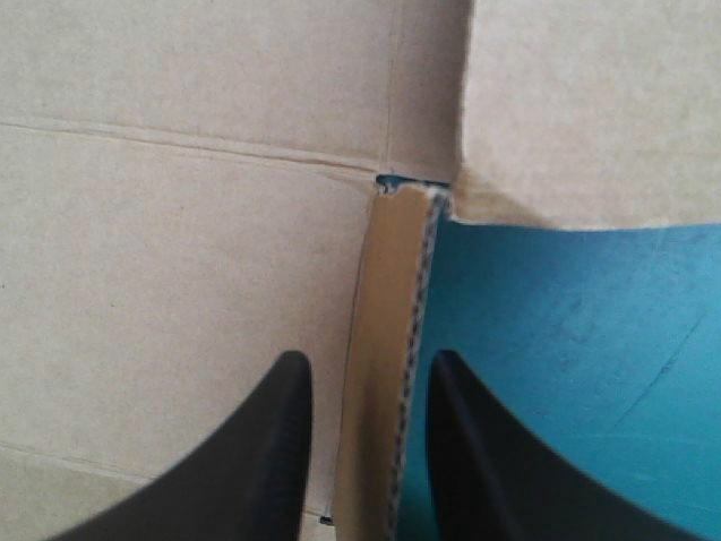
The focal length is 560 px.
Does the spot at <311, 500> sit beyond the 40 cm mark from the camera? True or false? false
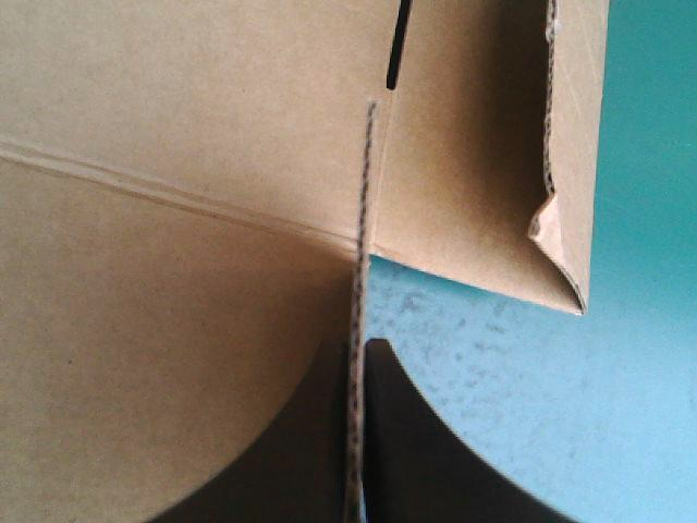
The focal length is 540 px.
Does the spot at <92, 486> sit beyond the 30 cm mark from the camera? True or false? false
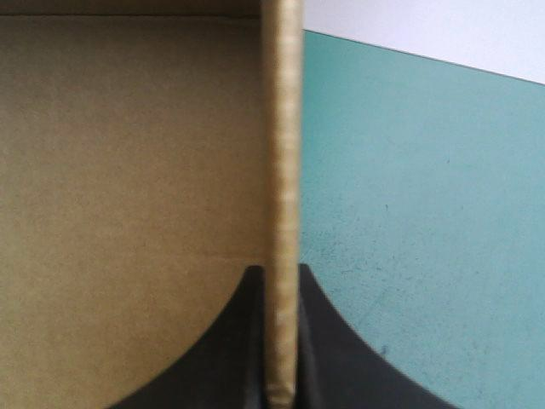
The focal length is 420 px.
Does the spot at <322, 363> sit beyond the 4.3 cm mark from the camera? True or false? true
